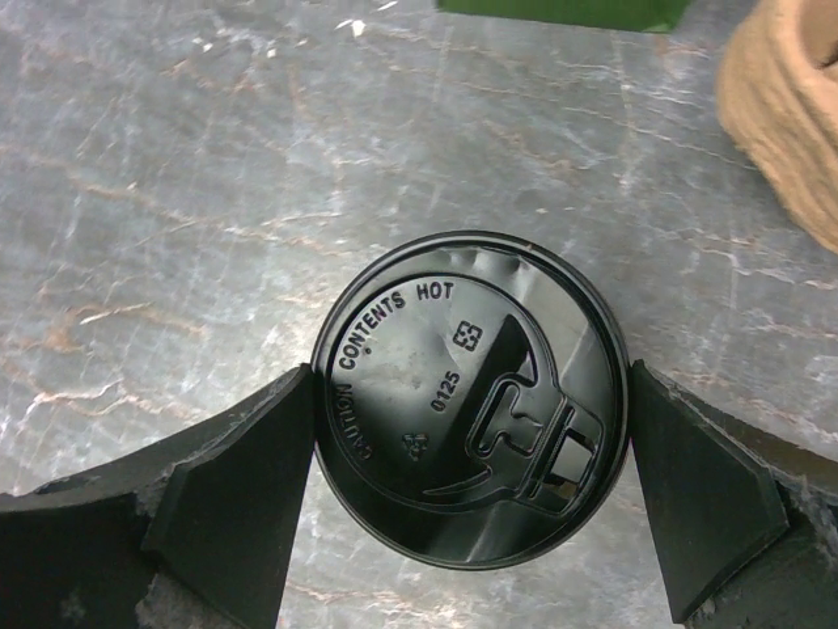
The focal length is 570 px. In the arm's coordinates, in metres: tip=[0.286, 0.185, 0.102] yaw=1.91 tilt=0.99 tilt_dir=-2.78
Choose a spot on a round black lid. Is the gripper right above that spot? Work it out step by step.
Round black lid: at (473, 433)
Going straight down, the gripper lands at: (474, 379)
Error right in the picture ~ -0.001 m
Error up in the picture ~ -0.014 m
Picture right, in the arm's axes = (cos(yaw), sin(yaw)) = (cos(1.91), sin(1.91)) = (-0.333, 0.943)
Picture up, in the arm's axes = (-sin(yaw), cos(yaw)) = (-0.943, -0.333)
Move = error right * picture right + error up * picture up = -0.001 * (-0.333, 0.943) + (-0.014) * (-0.943, -0.333) = (0.014, 0.004) m
Target = tip + move = (0.286, 0.185) + (0.014, 0.004) = (0.300, 0.189) m
Length of the move = sqrt(0.014**2 + 0.004**2) = 0.015 m
Lined up (within 0.02 m)? 0.015 < 0.02, so yes
